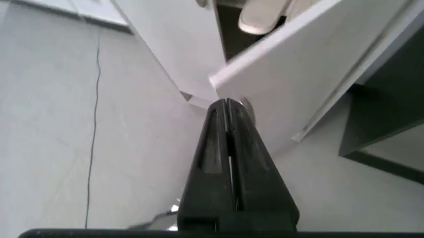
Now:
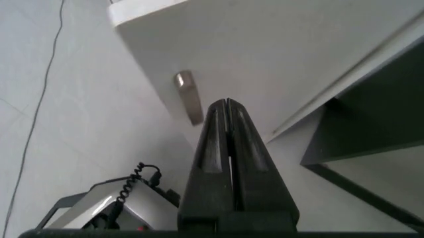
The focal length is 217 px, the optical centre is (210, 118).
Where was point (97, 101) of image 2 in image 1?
[139, 130]
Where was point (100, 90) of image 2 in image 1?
[140, 120]
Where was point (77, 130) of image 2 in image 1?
[127, 159]
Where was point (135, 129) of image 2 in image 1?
[177, 149]
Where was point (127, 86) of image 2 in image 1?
[163, 112]
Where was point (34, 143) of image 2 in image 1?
[94, 176]
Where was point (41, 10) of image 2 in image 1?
[82, 63]
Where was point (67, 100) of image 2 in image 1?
[115, 134]
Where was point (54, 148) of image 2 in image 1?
[111, 177]
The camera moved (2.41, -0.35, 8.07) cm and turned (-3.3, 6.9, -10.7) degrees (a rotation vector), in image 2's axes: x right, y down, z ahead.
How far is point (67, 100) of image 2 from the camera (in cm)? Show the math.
Same point in image 1: (115, 134)
Lens distortion: small
Corrected for the turn = (115, 134) rotated by (3.3, -6.9, 10.7) degrees = (82, 101)
Shift in x = 82 - 67 = 15 px
Pixels from centre = 82 - 210 = -128 px
Depth = (focal length * move right - pixels from centre * move ahead) / shift = (217 * 2.41 - (-128) * 8.07) / 15 = (522.97 - (-1032.96)) / 15 = 1555.93 / 15 = 103.7 cm
